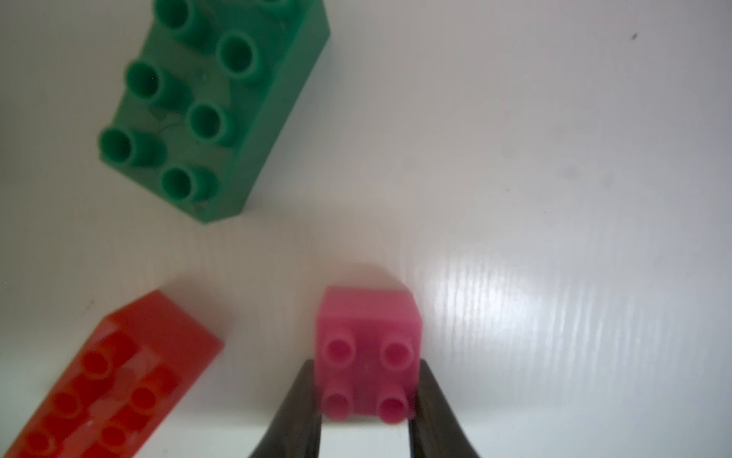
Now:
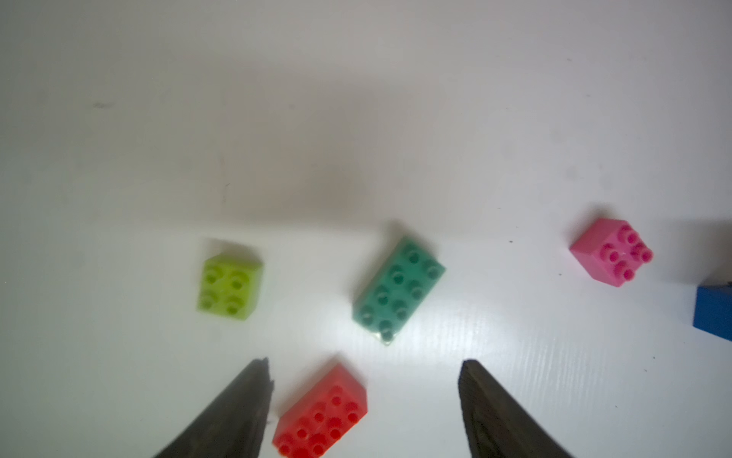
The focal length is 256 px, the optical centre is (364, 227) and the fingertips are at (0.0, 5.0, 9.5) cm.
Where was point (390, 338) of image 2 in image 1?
[192, 192]
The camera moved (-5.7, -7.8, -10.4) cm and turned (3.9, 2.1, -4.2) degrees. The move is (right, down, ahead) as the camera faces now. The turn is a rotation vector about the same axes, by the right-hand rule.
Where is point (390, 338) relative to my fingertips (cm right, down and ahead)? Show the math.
Same point in image 1: (192, 192)
Lens distortion: small
Corrected for the turn = (192, 192) rotated by (-3.9, -2.1, 4.2) degrees = (182, 196)
Disparity in x = 182 - 390 = -208 px
Pixels from centre = 182 - 364 = -182 px
Depth = (focal length * move right - pixels from centre * move ahead) / disparity = (256 * (-5.7) - (-182) * (-10.4)) / (-208) = (-1459.2 - 1892.8) / (-208) = -3352 / (-208) = 16.1 cm
Right of the camera ~ 1.6 cm
Down from the camera ~ 6.6 cm
Offset = (right, down, depth) - fingertips = (1.6, 6.6, 16.1) - (0.0, 5.0, 9.5) = (1.6, 1.6, 6.6) cm
Between the fingers? no
